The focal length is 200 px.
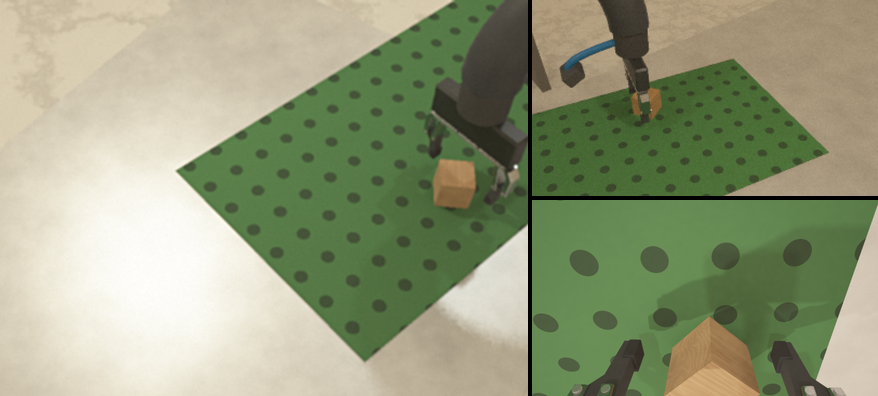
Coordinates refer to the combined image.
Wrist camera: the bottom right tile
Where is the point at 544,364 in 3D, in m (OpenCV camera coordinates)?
(-0.140, 0.058, 0.175)

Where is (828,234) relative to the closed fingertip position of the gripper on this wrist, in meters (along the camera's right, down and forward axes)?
(0.074, -0.073, -0.018)

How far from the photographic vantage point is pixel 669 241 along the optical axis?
123 mm

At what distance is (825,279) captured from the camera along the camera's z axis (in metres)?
0.137

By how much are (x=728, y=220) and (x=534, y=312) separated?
153 millimetres

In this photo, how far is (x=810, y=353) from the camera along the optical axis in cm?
17.2

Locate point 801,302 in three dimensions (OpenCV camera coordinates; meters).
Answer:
(0.070, 0.003, 0.146)

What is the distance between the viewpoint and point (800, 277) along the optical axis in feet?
0.445

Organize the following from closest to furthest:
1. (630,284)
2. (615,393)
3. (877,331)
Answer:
1. (615,393)
2. (630,284)
3. (877,331)

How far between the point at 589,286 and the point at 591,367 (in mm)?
84

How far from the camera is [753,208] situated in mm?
114

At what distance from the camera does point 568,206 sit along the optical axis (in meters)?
0.112

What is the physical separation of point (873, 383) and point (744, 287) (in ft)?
0.565

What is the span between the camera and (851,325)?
0.520 feet

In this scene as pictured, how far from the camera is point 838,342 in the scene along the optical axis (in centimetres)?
16.8

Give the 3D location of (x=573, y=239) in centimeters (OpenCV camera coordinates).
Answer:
(-7.9, -3.5, 12.1)

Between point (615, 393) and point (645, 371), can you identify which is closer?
point (615, 393)

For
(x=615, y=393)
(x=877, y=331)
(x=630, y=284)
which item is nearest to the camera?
(x=615, y=393)

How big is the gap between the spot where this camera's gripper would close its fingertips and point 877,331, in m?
0.140

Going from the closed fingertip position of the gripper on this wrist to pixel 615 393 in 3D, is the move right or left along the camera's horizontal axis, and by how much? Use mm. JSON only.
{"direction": "left", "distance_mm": 49}

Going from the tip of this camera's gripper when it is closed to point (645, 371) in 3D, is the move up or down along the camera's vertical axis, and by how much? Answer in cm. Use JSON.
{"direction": "down", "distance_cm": 3.1}

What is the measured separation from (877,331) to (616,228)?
0.681ft

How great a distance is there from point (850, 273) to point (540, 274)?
207 mm

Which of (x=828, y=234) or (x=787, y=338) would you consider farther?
(x=787, y=338)

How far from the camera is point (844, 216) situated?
0.117 meters

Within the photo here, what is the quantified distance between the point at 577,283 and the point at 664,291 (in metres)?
0.058
